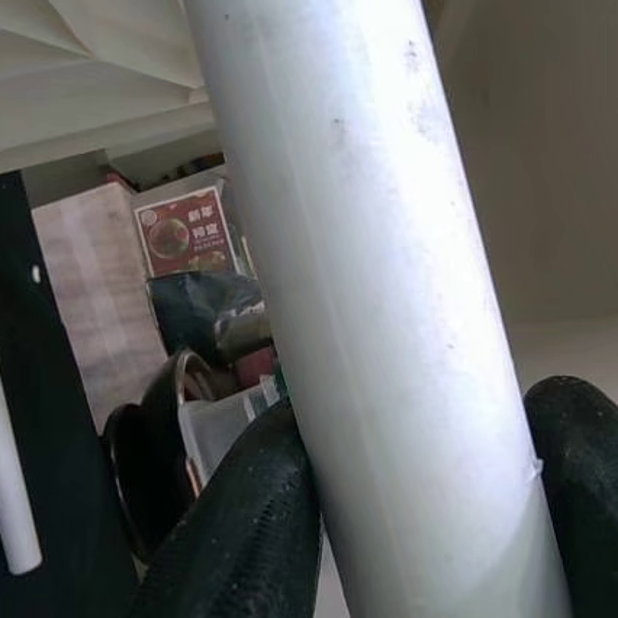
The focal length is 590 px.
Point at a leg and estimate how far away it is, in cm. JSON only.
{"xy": [344, 213], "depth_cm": 6.7}
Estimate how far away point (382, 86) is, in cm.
6.7
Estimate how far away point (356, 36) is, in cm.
6.6
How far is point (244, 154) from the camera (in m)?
0.07
